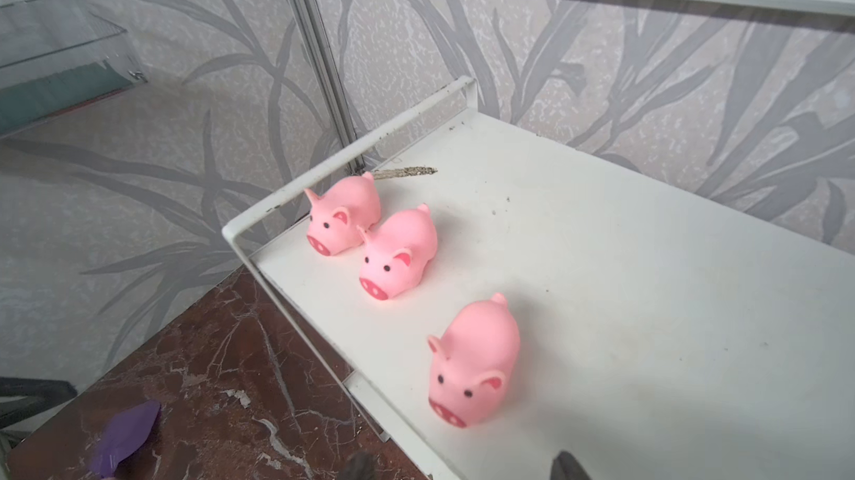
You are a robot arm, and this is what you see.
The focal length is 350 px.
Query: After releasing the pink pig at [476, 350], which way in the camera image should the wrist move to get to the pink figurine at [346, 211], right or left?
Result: left
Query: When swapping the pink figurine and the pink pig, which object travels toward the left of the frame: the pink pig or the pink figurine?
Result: the pink pig
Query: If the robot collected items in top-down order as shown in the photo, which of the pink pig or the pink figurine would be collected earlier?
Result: the pink figurine
